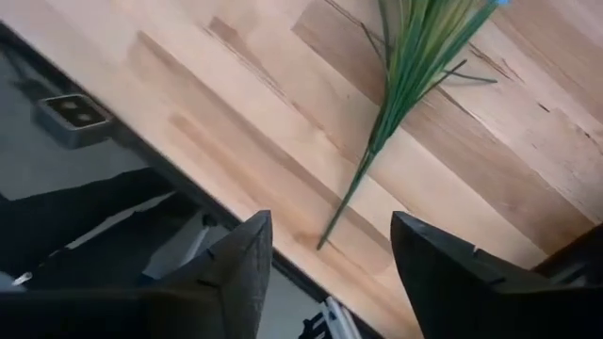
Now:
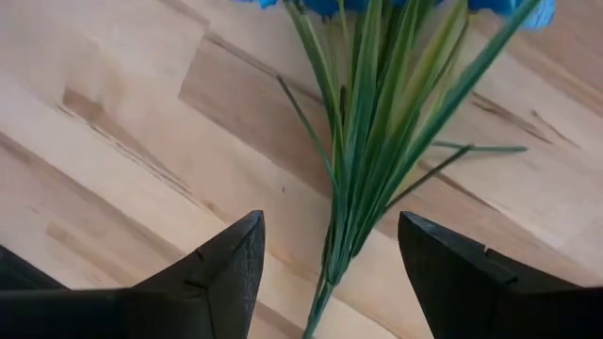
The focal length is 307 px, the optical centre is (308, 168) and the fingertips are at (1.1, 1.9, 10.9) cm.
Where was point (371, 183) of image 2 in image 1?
[409, 85]
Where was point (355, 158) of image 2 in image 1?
[404, 67]
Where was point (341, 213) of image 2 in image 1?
[389, 105]
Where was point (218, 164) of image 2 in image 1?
[308, 76]
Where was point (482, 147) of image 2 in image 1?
[472, 77]
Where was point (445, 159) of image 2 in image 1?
[449, 83]
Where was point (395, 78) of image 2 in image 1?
[431, 27]
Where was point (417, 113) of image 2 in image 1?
[441, 44]
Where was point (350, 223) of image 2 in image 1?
[391, 113]
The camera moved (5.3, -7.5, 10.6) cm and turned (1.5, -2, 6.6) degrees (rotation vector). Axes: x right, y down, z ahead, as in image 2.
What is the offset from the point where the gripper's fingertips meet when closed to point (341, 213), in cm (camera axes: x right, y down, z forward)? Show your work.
In image 1: (389, 105)
Lens distortion: small
With the camera's turn undone = (389, 105) rotated by (-1.5, 2, -6.6) degrees = (393, 103)
Disparity in y = 103 - 213 = -110 px
Pixels from centre = 103 - 168 = -65 px
Depth = (focal length * move down - pixels from centre * move ahead) / disparity = (307 * (-7.5) - (-65) * 10.6) / (-110) = (-2302.5 - (-689)) / (-110) = -1613.5 / (-110) = 14.7 cm
Right of the camera = (x - centre x) * depth / focal length = (341 - 308) * 14.7 / 307 = 1.6 cm
Down from the camera = (y - centre y) * depth / focal length = (213 - 168) * 14.7 / 307 = 2.2 cm
From the fingertips = (right, down, depth) - fingertips = (1.6, 2.2, 14.7) - (1.1, 1.9, 10.9) = (0.5, 0.3, 3.8) cm
If I closed now, would that point be between the fingertips? no
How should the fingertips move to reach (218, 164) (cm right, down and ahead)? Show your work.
In image 1: (308, 76)
Lens distortion: small
With the camera's turn undone = (308, 76) rotated by (-1.5, 2, -6.6) degrees = (309, 85)
Disparity in x = 309 - 218 = 91 px
Pixels from centre = 309 - 308 = 1 px
Depth = (focal length * move right - pixels from centre * move ahead) / disparity = (307 * 5.3 - 1 * 10.6) / 91 = (1627.1 - 10.6) / 91 = 1616.5 / 91 = 17.8 cm
Right of the camera = (x - centre x) * depth / focal length = (218 - 308) * 17.8 / 307 = -5.2 cm
Down from the camera = (y - centre y) * depth / focal length = (164 - 168) * 17.8 / 307 = -0.2 cm
From the fingertips = (right, down, depth) - fingertips = (-5.2, -0.2, 17.8) - (1.1, 1.9, 10.9) = (-6.3, -2.1, 6.9) cm
If I closed now, would that point be between the fingertips? no
